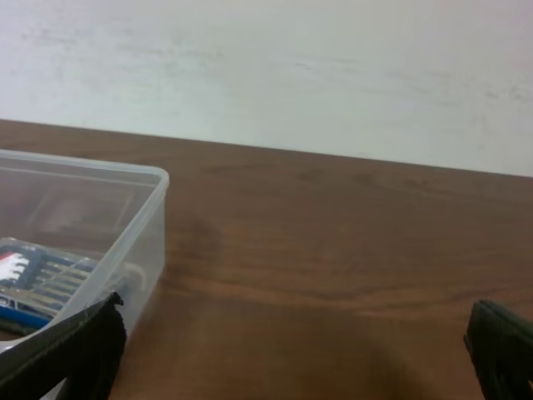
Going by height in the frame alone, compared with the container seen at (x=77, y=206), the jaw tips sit lower.
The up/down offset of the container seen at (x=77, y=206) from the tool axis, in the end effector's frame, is 7.4 cm down.
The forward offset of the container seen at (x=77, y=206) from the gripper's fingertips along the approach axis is 22.8 cm.
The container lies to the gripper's left.
